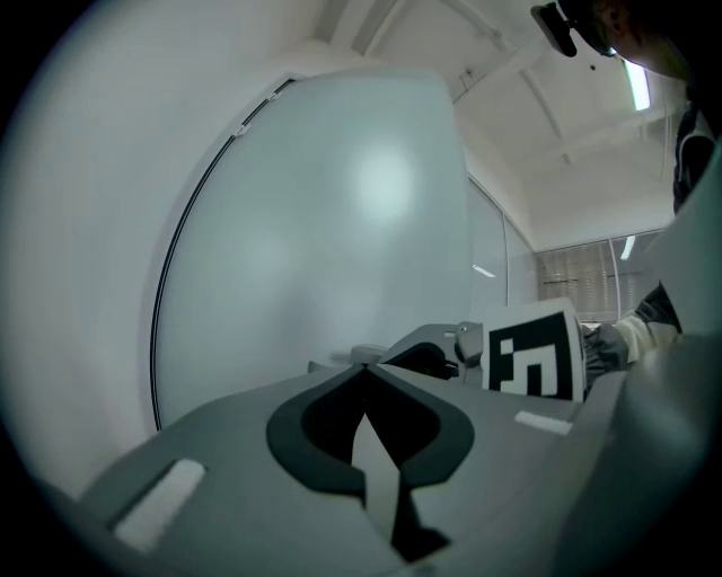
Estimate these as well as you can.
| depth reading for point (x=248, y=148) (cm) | 51 |
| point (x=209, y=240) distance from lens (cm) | 45 |
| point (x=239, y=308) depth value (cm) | 49 |
